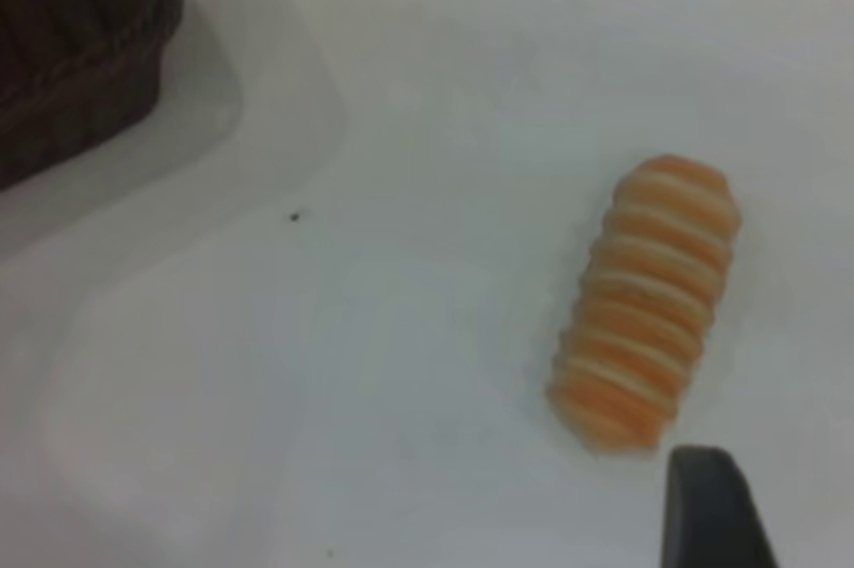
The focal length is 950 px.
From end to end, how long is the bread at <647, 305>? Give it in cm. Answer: ~14.6 cm
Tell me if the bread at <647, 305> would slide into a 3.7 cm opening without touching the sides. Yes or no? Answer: no
